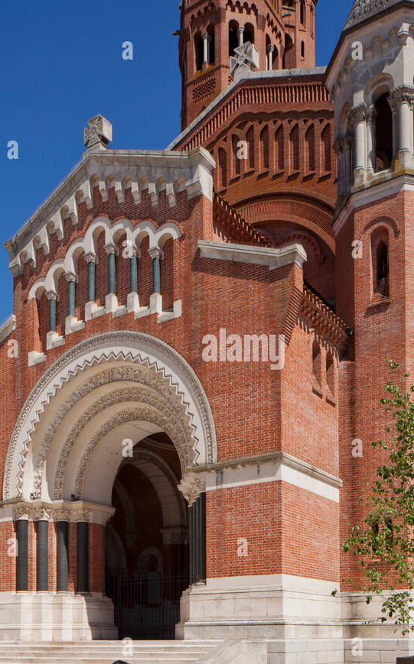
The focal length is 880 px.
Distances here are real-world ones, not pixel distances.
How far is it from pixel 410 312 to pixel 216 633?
8610 millimetres

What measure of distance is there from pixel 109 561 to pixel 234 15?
27.1 metres

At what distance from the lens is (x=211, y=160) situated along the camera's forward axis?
69.8 ft

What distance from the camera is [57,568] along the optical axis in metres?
23.0

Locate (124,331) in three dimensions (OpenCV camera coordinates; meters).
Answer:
(-2.04, -0.01, 21.89)

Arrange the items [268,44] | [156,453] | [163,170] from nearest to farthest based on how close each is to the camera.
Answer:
1. [163,170]
2. [156,453]
3. [268,44]

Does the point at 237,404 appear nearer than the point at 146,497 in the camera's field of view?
Yes

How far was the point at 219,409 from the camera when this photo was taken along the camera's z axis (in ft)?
63.1

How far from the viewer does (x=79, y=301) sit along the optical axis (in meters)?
23.6

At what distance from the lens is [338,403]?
21.3m

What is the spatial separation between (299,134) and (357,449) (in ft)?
38.2

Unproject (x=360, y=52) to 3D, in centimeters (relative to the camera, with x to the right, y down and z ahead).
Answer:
(396, -722, 2305)

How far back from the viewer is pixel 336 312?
76.0 feet

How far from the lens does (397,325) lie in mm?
20706

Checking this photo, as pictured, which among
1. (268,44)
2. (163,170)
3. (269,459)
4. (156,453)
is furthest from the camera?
(268,44)

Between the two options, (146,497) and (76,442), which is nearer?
(76,442)

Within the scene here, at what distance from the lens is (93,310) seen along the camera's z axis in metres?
22.9

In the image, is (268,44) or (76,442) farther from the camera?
(268,44)

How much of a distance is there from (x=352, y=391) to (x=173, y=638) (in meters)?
9.95

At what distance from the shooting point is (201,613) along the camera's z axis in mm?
18287

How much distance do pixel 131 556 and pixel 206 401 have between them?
12.0 meters

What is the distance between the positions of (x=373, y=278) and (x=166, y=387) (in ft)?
19.0

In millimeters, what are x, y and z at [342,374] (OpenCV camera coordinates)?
(3314, 1029, 21390)
